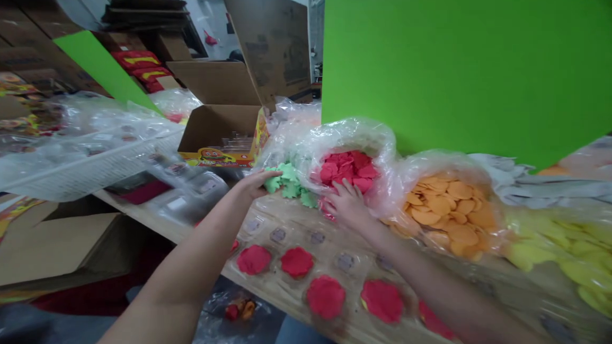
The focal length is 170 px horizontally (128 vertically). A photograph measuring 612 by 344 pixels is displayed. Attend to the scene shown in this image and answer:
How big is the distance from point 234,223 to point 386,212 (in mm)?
362

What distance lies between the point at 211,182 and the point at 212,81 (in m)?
0.362

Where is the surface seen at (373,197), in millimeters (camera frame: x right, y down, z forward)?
(182, 89, 455)

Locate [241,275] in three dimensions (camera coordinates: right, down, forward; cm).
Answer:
(-13.6, 28.7, 36.2)

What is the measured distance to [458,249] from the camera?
0.383 meters

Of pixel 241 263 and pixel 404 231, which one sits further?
pixel 404 231

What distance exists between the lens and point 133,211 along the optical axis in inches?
21.33

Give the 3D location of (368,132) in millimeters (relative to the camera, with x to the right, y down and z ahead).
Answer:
(169, -142, 447)

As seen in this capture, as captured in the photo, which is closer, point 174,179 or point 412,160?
point 412,160

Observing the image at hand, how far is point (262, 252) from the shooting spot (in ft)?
1.282

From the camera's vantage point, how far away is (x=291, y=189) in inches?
21.56

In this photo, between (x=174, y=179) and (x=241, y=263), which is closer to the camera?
(x=241, y=263)

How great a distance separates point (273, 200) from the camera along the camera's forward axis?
502 mm

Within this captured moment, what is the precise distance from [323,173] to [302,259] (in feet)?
0.944

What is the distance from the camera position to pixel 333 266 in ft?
1.260

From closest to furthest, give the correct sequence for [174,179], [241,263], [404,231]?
1. [241,263]
2. [404,231]
3. [174,179]

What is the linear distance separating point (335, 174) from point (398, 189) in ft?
0.565

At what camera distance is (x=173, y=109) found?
3.725 feet

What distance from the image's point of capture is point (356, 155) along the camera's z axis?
1.833ft

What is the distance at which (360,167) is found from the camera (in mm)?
552

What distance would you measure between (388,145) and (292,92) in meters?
0.931

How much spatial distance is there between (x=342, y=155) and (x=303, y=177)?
0.669 feet

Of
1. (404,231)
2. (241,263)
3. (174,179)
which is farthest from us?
(174,179)
